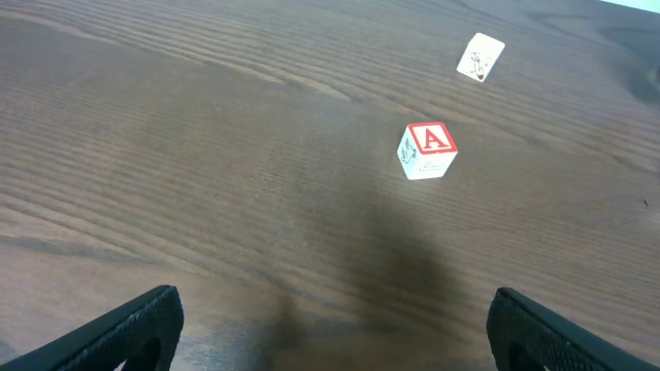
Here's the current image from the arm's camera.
How far in front of the end effector tip, along its axis, is the block @ (428,150)? Use mm. A rough figure will do. Digits only.
148

left/right distance from the fingertips to the block @ (428,150)
Use mm. A rough figure will do.
right: 67

